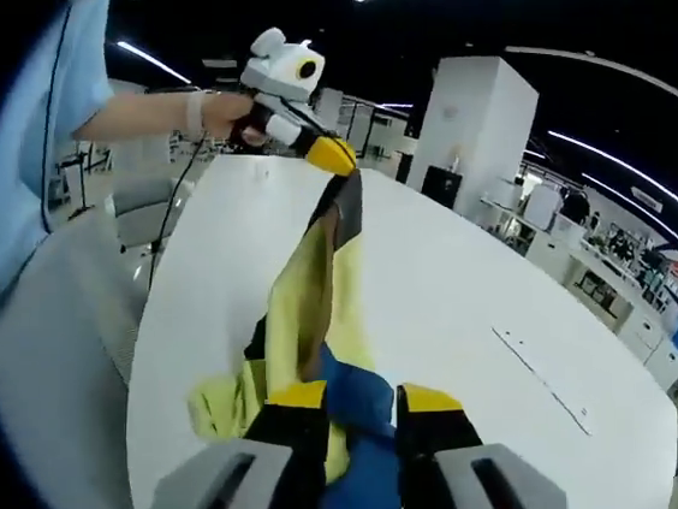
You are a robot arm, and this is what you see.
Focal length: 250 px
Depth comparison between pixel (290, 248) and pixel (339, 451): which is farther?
pixel (290, 248)

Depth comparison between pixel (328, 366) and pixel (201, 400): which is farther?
pixel (328, 366)

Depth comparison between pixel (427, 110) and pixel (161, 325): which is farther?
pixel (427, 110)

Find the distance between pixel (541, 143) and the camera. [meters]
around 3.684 metres

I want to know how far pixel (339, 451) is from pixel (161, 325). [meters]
around 0.258 metres

